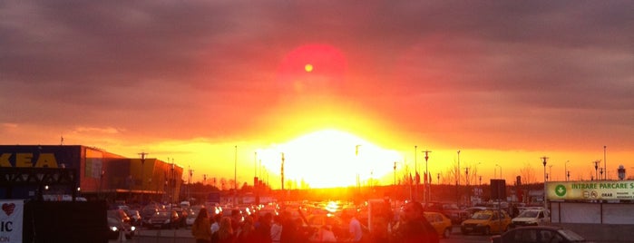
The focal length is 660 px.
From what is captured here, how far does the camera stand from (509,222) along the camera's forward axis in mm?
45156

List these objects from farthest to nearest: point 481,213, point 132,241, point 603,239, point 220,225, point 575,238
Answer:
point 481,213
point 603,239
point 132,241
point 575,238
point 220,225

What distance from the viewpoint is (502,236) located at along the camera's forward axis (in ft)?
84.9

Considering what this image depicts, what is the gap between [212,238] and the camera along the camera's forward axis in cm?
2133

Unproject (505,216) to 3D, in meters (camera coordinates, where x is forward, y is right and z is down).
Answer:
(45.69, 13.01, 6.53)

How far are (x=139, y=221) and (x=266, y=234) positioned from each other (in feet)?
116

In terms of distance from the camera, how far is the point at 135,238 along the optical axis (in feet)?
104

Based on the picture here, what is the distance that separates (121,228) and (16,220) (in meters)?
14.9

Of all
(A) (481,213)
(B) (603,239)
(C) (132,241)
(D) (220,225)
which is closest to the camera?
(D) (220,225)

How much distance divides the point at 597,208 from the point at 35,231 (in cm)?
3201

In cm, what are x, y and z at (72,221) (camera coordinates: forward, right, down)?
(2056, -760, 311)

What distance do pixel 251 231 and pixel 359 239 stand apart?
19.3ft

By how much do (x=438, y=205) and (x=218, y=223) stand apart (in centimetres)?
4501

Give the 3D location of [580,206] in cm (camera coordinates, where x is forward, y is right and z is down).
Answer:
(3997, 1586, 511)

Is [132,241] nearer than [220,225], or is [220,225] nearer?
[220,225]

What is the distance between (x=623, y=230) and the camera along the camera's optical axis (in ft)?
122

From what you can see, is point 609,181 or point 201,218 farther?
point 609,181

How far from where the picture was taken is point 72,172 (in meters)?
23.5

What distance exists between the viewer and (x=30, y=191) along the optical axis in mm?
75312

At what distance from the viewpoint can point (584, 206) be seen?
1570 inches

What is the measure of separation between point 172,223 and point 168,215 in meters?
0.71

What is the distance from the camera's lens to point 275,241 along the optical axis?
24.0 m

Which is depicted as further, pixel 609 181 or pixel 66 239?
pixel 609 181
